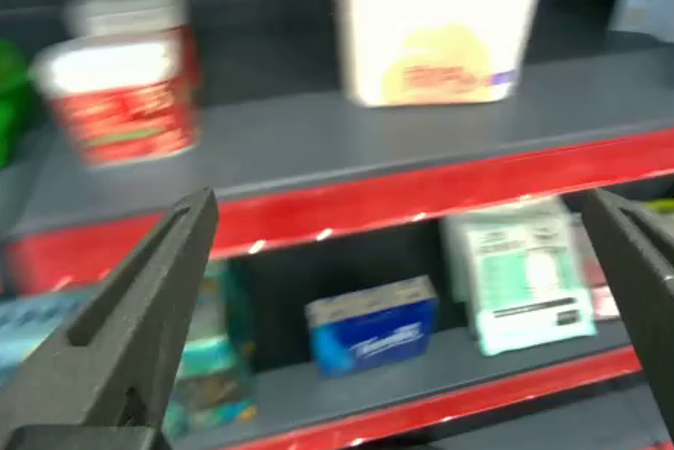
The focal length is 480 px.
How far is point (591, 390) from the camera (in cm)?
107.4
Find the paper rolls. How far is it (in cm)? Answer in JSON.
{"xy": [438, 25], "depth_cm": 39.7}
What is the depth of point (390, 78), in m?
0.43
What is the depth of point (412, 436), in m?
1.00
